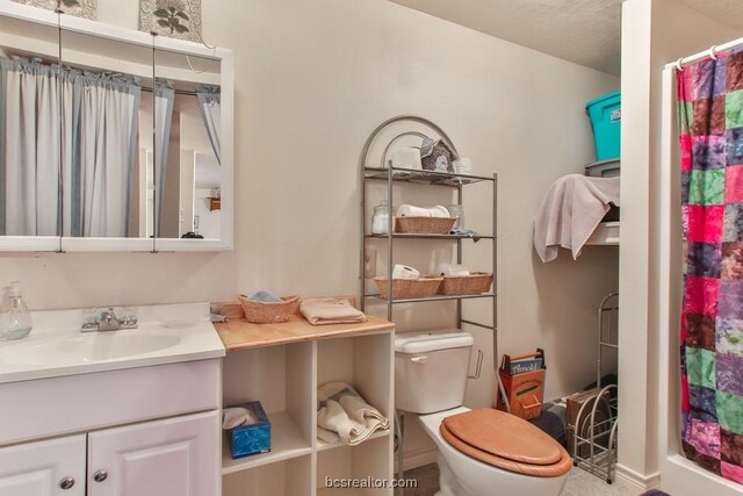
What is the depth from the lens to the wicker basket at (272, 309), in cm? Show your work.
Opposite edges: (239, 301), (299, 302)
Physical size across the view ≈ 23.4 cm
Size in the image = sqrt((299 - 239)^2 + (302 - 301)^2) = 60 px
Focal length ≈ 400 px
Distance from the camera = focal length * physical size / size in the image = 400 * 23.4 / 60 = 156.0 cm
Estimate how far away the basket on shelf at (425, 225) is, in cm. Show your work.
Opposite edges: (395, 225), (453, 225)
Physical size across the view ≈ 26.4 cm
Size in the image = 453 - 395 = 58 px
Distance from the camera = focal length * physical size / size in the image = 400 * 26.4 / 58 = 182.1 cm
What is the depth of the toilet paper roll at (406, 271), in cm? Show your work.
Opposite edges: (392, 271), (420, 272)
Physical size across the view ≈ 12.0 cm
Size in the image = sqrt((420 - 392)^2 + (272 - 271)^2) = 28 px
Distance from the camera = focal length * physical size / size in the image = 400 * 12.0 / 28 = 171.4 cm
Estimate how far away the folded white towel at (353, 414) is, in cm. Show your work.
Opposite edges: (316, 423), (389, 422)
Physical size across the view ≈ 28.1 cm
Size in the image = sqrt((389 - 316)^2 + (423 - 422)^2) = 73 px
Distance from the camera = focal length * physical size / size in the image = 400 * 28.1 / 73 = 154.0 cm
